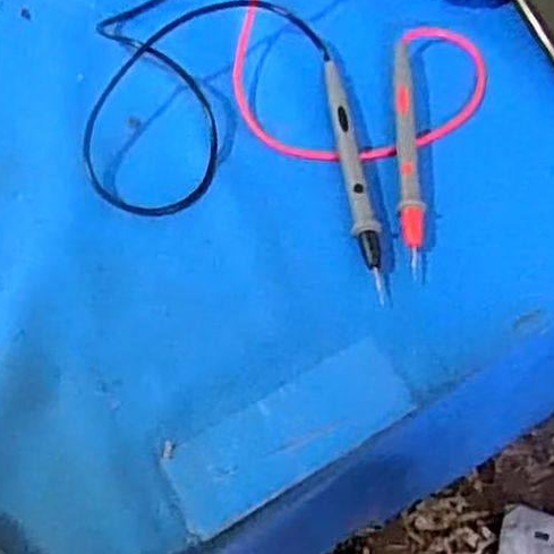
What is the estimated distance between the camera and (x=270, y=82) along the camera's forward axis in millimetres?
472

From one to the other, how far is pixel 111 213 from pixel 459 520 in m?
0.709

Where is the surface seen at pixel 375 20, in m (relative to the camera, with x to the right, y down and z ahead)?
(0.058, -0.151, 0.503)

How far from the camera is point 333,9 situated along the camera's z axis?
506mm

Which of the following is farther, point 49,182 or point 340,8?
point 340,8

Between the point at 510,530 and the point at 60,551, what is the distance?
734mm

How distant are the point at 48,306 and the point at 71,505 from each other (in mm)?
97

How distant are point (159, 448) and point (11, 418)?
68 millimetres

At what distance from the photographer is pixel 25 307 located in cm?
39.3

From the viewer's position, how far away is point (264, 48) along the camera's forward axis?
1.578 feet

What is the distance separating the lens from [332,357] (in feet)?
1.255

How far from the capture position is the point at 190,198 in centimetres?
43.0

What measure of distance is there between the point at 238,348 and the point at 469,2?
267 millimetres

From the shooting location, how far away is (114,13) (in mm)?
498

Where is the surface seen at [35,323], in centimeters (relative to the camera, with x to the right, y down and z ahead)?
(-11.4, 2.2, 38.8)

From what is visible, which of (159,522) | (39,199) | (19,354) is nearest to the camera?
(159,522)

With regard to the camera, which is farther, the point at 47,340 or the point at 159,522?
the point at 47,340

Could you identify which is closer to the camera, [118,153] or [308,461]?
[308,461]

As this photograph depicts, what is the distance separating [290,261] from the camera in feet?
1.351

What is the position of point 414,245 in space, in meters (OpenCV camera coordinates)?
(0.068, -0.015, 0.414)

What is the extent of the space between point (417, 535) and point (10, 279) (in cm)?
70.9

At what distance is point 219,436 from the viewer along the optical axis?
36.5 centimetres

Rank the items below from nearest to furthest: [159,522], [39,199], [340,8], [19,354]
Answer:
[159,522], [19,354], [39,199], [340,8]
